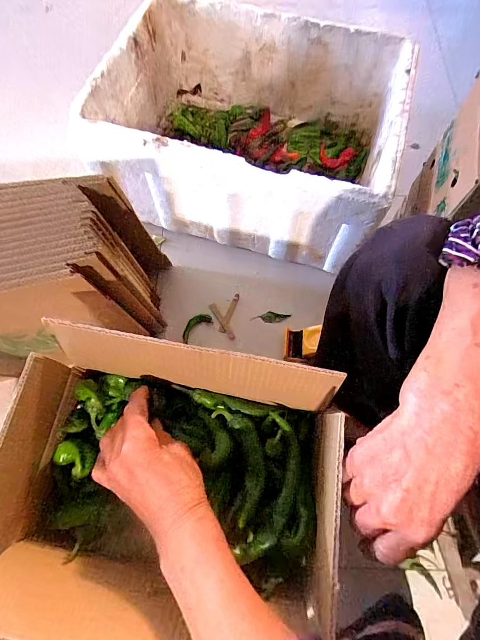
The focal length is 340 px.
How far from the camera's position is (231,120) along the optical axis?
78.3 centimetres

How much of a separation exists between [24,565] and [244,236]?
591 mm

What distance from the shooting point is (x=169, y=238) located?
2.536 feet

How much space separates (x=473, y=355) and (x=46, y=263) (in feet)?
1.262

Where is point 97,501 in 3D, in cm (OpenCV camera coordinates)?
(-14.5, 18.6, 35.7)

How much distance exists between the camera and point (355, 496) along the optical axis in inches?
10.43

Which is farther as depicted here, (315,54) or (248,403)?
(315,54)

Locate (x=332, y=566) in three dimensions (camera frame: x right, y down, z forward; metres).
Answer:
(0.069, 0.183, 0.251)

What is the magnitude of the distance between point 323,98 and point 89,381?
2.297ft

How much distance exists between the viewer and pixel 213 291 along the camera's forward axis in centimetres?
73.0

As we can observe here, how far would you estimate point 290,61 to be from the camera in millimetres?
633

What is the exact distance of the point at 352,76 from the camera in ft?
2.179

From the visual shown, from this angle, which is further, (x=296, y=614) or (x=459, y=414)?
(x=296, y=614)

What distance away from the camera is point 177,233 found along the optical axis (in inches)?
30.18

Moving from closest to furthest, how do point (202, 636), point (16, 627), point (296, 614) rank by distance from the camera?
point (202, 636), point (16, 627), point (296, 614)

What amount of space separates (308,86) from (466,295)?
620 mm

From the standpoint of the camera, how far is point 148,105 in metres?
0.748

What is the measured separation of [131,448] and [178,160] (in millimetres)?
462

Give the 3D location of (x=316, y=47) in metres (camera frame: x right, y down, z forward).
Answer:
(0.134, -0.475, 0.602)

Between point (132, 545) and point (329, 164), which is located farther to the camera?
point (329, 164)

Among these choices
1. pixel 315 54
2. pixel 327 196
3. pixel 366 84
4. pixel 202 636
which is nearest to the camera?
pixel 202 636

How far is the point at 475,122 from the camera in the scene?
0.456 m

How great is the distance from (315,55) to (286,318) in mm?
484
